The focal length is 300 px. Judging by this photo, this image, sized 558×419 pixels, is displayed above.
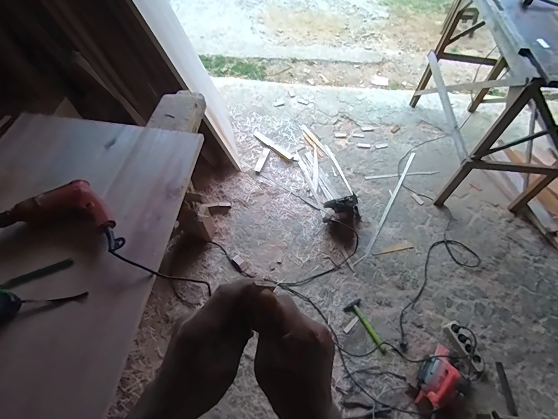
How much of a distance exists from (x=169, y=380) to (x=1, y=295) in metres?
0.57

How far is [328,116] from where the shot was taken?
211.5 centimetres

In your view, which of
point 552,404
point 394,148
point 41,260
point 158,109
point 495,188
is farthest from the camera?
point 394,148

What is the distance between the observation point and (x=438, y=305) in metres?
1.40

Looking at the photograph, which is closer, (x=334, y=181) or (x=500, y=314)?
(x=500, y=314)

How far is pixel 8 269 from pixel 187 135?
0.55 meters

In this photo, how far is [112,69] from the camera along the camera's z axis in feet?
4.43

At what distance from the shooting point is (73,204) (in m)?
0.70

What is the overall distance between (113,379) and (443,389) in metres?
1.12

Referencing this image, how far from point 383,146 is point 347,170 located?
32.6 cm

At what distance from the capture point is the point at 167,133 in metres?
0.93

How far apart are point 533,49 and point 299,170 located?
1.15 meters

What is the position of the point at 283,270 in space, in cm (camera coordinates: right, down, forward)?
(2.1, 30.3, 147.9)

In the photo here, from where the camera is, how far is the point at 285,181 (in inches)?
70.07

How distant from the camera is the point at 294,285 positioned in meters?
1.44

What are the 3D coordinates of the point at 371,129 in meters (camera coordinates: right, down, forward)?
(0.631, -0.542, 2.032)

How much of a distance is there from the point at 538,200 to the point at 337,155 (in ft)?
3.62

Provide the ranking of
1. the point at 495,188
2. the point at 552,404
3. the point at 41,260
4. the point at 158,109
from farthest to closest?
the point at 495,188
the point at 552,404
the point at 158,109
the point at 41,260

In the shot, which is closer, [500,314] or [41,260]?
[41,260]

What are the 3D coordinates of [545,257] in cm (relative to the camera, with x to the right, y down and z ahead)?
(136.9, 24.4, 153.4)

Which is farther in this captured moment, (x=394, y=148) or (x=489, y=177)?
(x=394, y=148)

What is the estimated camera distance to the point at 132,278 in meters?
0.67

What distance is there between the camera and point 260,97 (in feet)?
7.35
